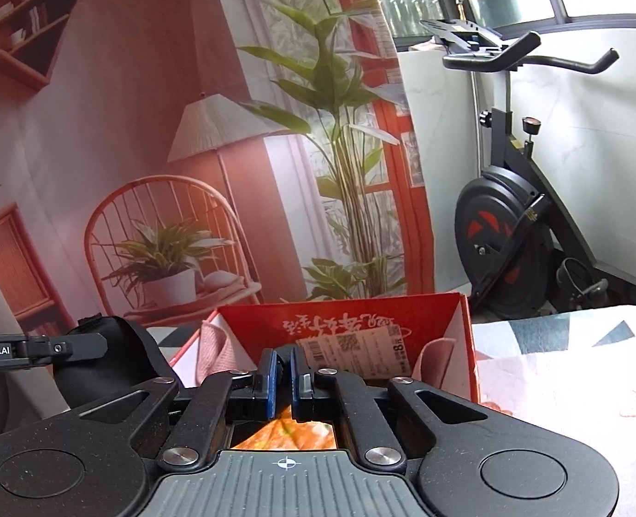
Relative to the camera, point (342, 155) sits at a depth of 32.1 inches.
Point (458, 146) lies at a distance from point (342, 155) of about 26.7 inches.
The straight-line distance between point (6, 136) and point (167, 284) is 24.2 inches.
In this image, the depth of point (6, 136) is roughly 22.0 inches.
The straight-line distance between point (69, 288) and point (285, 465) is 37.2 inches.
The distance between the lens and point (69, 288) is 29.1 inches.
